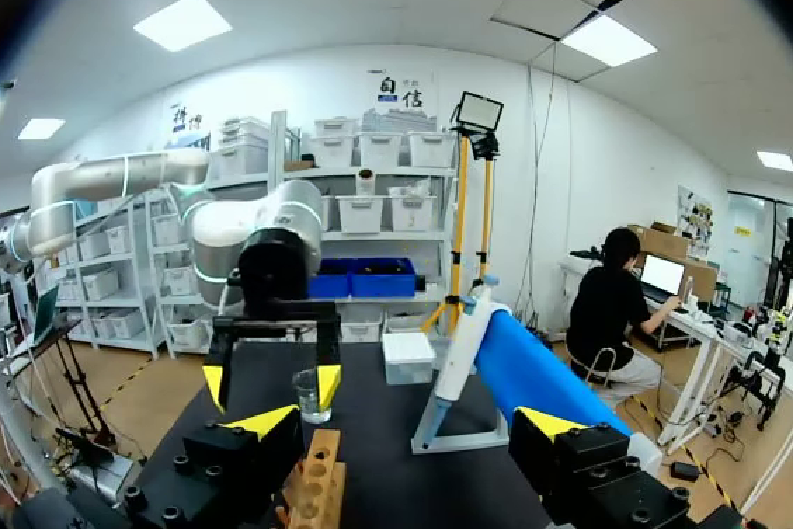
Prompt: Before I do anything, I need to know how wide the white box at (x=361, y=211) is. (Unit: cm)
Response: ~25 centimeters

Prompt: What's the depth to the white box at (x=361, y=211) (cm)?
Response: ~170 centimeters

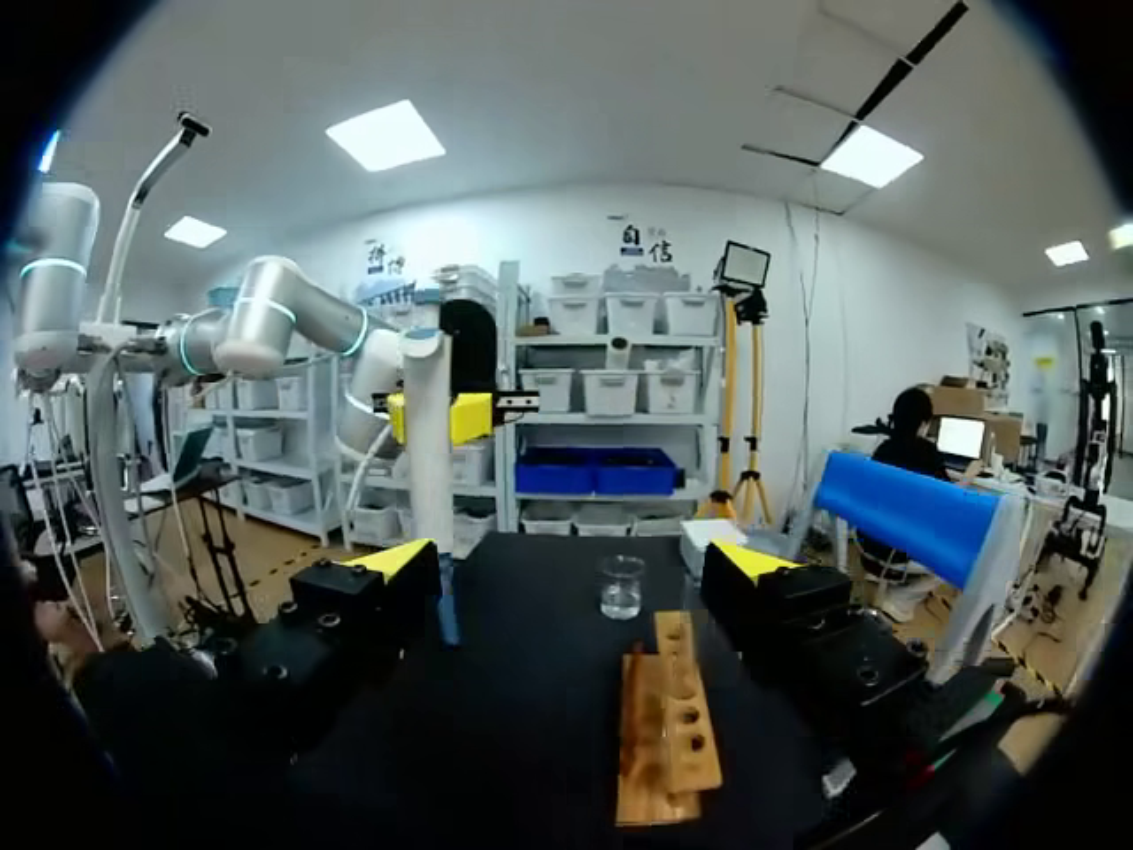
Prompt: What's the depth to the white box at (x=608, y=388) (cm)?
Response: ~186 centimeters

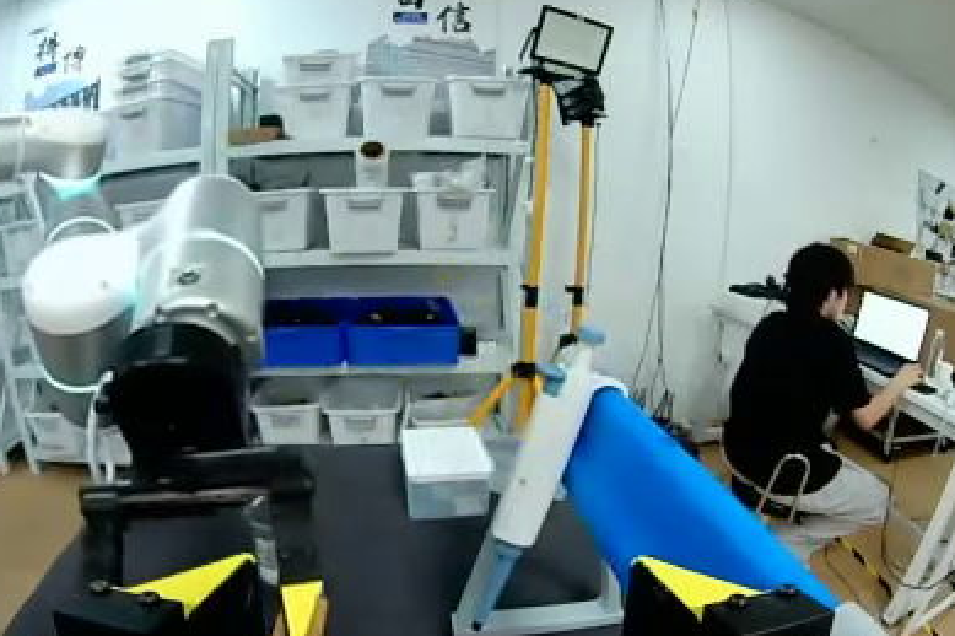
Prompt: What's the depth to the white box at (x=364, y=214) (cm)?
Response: ~170 centimeters

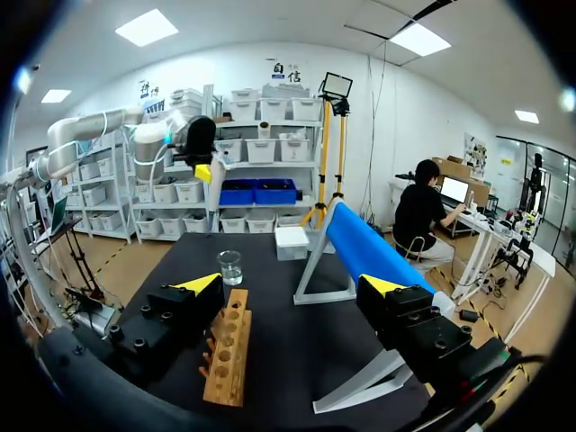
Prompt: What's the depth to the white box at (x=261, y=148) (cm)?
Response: ~170 centimeters

